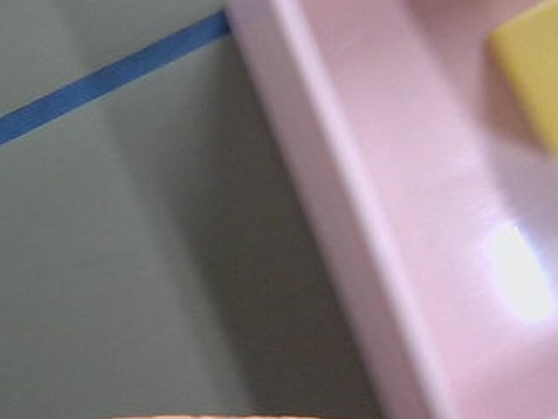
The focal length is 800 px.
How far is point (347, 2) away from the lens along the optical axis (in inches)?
13.19

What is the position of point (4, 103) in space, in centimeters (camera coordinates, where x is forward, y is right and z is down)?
(30.9, -11.0, -4.2)

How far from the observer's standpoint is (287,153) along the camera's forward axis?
0.331 meters

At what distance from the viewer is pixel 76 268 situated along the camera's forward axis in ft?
1.039

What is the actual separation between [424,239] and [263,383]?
0.090 meters

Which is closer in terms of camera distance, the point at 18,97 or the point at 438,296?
the point at 18,97

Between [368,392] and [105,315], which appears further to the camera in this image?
[368,392]

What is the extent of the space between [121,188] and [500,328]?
170mm

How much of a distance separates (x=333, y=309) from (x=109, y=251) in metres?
0.096

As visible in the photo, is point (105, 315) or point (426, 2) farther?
point (426, 2)

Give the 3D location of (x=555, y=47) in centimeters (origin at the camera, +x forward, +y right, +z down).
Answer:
(31.5, 10.4, -6.2)

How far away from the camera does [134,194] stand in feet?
1.051

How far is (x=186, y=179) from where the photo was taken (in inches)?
12.77

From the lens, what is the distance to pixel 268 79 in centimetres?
30.2

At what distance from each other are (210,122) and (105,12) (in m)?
0.062

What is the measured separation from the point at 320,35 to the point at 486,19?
7.3cm

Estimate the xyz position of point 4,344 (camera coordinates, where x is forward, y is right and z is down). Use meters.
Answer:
(0.312, -0.109, 0.054)

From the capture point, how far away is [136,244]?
0.321m

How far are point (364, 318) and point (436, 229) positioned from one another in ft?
0.186

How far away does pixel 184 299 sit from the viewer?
0.326 metres

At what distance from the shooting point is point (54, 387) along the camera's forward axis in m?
0.316
